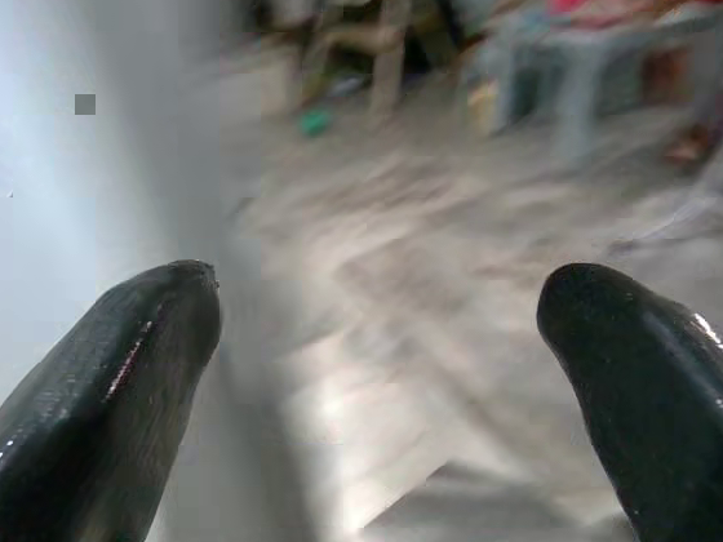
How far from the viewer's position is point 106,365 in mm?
63

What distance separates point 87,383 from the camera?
0.061m

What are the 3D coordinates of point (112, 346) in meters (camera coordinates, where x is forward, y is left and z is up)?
(0.065, 0.031, -0.009)

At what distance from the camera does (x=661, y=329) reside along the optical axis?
2.89 inches

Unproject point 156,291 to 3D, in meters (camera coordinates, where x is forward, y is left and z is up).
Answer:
(0.078, 0.031, -0.003)

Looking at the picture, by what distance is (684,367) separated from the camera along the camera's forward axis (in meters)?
0.069

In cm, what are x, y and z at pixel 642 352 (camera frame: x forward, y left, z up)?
(7.6, -4.0, -1.2)

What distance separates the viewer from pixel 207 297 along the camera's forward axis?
9.2 centimetres

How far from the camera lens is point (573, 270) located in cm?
10.2

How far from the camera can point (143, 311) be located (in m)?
0.073

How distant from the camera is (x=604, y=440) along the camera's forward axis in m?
0.087

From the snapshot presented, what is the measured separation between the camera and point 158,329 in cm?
7.3
